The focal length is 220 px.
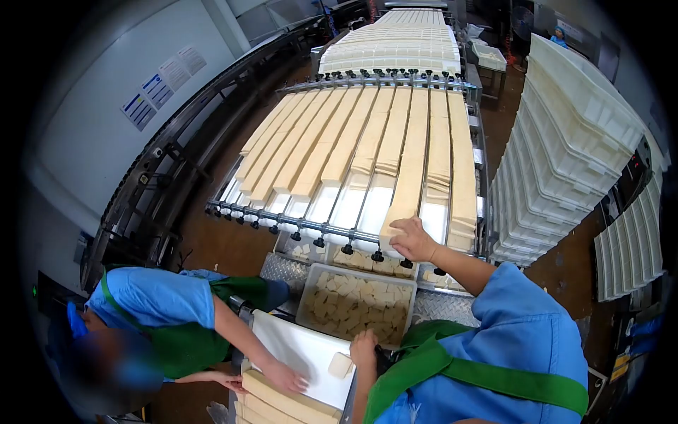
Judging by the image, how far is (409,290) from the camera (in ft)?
3.977

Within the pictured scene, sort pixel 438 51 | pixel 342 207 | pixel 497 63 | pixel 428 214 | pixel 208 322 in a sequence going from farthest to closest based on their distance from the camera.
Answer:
pixel 497 63
pixel 438 51
pixel 342 207
pixel 428 214
pixel 208 322

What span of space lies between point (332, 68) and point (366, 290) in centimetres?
168.5

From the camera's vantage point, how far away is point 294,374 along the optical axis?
493 mm

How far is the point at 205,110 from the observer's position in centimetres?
311.1

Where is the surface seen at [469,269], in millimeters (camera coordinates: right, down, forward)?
(292, 114, 444)

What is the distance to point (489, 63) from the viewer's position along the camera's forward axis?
1.758 m

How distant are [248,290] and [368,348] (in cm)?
62.1

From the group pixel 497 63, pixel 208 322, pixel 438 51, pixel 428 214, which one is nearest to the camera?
pixel 208 322

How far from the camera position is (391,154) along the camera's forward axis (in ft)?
2.423

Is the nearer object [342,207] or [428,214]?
[428,214]

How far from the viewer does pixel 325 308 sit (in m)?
1.183

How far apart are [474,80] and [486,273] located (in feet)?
4.646

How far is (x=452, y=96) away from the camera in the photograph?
822 mm

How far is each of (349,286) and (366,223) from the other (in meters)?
0.695

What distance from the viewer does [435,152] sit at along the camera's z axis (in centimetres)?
69.3

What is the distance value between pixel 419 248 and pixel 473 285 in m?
0.166

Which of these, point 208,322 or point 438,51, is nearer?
point 208,322

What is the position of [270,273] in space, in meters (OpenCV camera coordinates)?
(-0.629, 0.437, 1.696)

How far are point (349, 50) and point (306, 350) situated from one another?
77.62 inches

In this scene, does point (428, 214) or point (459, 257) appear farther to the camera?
point (428, 214)

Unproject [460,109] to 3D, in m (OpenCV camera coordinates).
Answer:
(0.503, -0.487, 0.763)

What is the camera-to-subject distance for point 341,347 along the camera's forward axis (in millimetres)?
577
